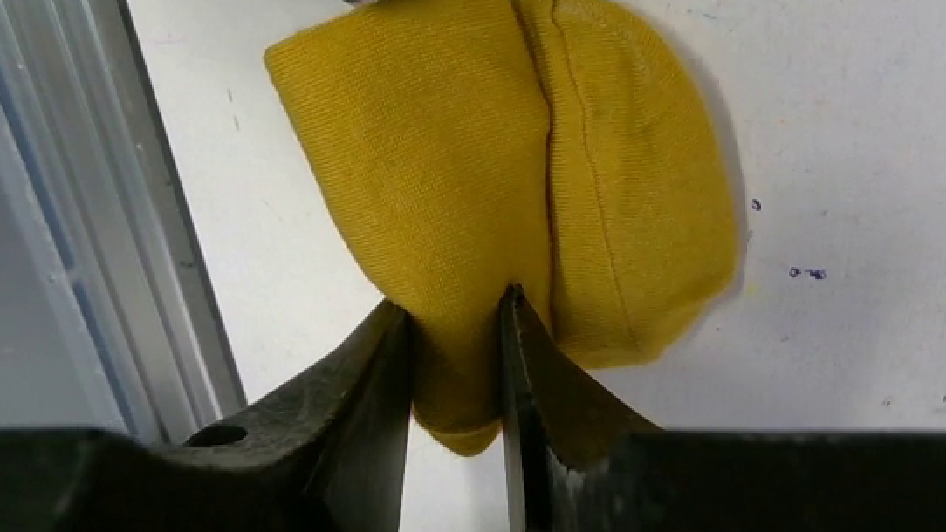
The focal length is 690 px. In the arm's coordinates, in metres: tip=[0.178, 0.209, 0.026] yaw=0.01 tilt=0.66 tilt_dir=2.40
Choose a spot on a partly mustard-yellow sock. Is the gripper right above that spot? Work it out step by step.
Partly mustard-yellow sock: at (493, 150)
Going straight down, the gripper lands at: (499, 269)
Gap right in the image ≈ 0.010 m
Gap up in the image ≈ 0.039 m
Image right, in the arm's axes = (cos(yaw), sin(yaw)) = (cos(0.01), sin(0.01)) = (1.000, 0.010)
Image up, in the arm's axes = (-sin(yaw), cos(yaw)) = (-0.010, 1.000)
Move = gap right × image right + gap up × image up = 0.010 × (1.000, 0.010) + 0.039 × (-0.010, 1.000) = (0.010, 0.039) m
New position = tip + move = (0.178, 0.209) + (0.010, 0.039) = (0.188, 0.248) m
Length of the move = √(0.010² + 0.039²) = 0.040 m
Lined up (within 0.02 m)? 0.040 ≥ 0.02, so no
